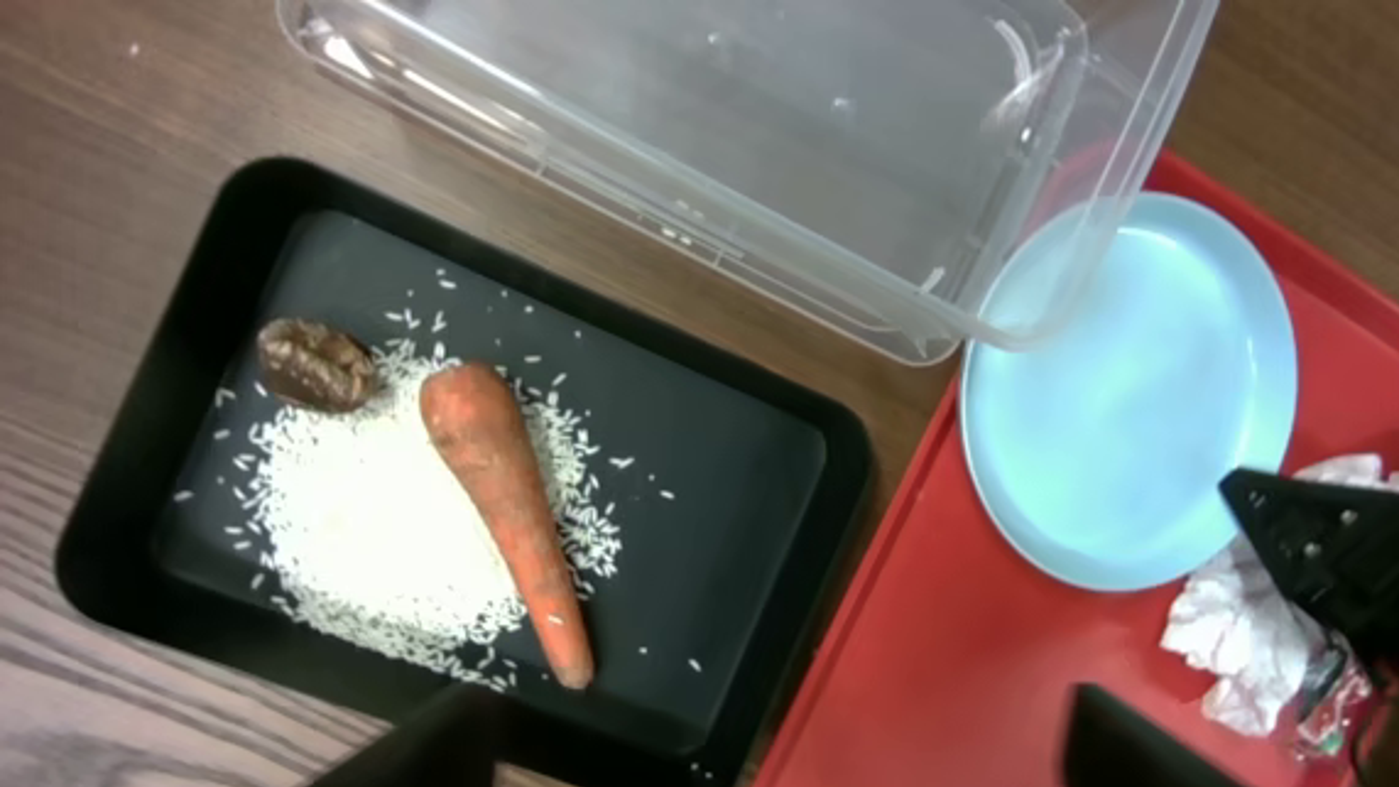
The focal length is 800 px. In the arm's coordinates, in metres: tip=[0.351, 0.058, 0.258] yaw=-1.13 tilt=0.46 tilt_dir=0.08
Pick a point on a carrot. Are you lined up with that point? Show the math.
Carrot: pixel (471, 413)
Spot straight below the gripper: (680, 503)
Error right in the picture ≈ -0.081 m
Error up in the picture ≈ 0.039 m
Picture right, in the arm's axes = (cos(yaw), sin(yaw)) = (cos(-1.13), sin(-1.13)) = (0.427, -0.904)
Picture up, in the arm's axes = (-sin(yaw), cos(yaw)) = (0.904, 0.427)
Move = error right · picture right + error up · picture up = -0.081 · (0.427, -0.904) + 0.039 · (0.904, 0.427) = (0.001, 0.090) m
New position = tip + move = (0.351, 0.058) + (0.001, 0.090) = (0.352, 0.148) m
Length of the move = √(0.001² + 0.090²) = 0.090 m
Lined up (within 0.02 m)? 0.090 ≥ 0.02, so no
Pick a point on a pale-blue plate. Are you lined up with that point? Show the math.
Pale-blue plate: pixel (1113, 418)
Spot straight below the gripper: (680, 503)
Error right in the picture ≈ 0.212 m
Error up in the picture ≈ 0.041 m
Picture right, in the arm's axes = (cos(yaw), sin(yaw)) = (cos(-1.13), sin(-1.13)) = (0.427, -0.904)
Picture up, in the arm's axes = (-sin(yaw), cos(yaw)) = (0.904, 0.427)
Move = error right · picture right + error up · picture up = 0.212 · (0.427, -0.904) + 0.041 · (0.904, 0.427) = (0.128, -0.174) m
New position = tip + move = (0.351, 0.058) + (0.128, -0.174) = (0.479, -0.116) m
Length of the move = √(0.128² + (-0.174)²) = 0.216 m
Lined up (within 0.02 m)? 0.216 ≥ 0.02, so no
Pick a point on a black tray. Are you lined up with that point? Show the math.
Black tray: pixel (312, 248)
Spot straight below the gripper: (680, 503)
Error right in the picture ≈ -0.152 m
Error up in the picture ≈ 0.106 m
Picture right, in the arm's axes = (cos(yaw), sin(yaw)) = (cos(-1.13), sin(-1.13)) = (0.427, -0.904)
Picture up, in the arm's axes = (-sin(yaw), cos(yaw)) = (0.904, 0.427)
Move = error right · picture right + error up · picture up = -0.152 · (0.427, -0.904) + 0.106 · (0.904, 0.427) = (0.031, 0.183) m
New position = tip + move = (0.351, 0.058) + (0.031, 0.183) = (0.382, 0.241) m
Length of the move = √(0.031² + 0.183²) = 0.186 m
Lined up (within 0.02 m)? 0.186 ≥ 0.02, so no
